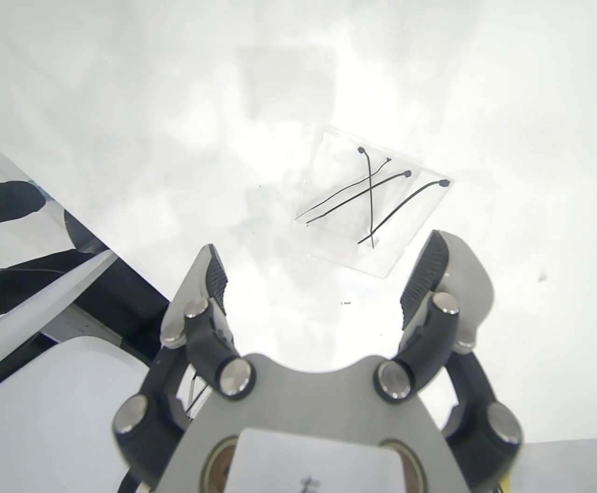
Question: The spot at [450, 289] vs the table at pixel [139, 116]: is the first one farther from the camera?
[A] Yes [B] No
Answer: B

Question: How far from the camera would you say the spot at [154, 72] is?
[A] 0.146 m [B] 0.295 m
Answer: A

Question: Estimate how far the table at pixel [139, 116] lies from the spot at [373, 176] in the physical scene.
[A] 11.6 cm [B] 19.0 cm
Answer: B

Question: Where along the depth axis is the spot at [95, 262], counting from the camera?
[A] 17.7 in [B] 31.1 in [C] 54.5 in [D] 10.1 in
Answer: A

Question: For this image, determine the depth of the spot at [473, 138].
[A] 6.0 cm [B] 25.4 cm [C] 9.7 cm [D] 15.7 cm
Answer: D

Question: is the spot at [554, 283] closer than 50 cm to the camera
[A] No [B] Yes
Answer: B

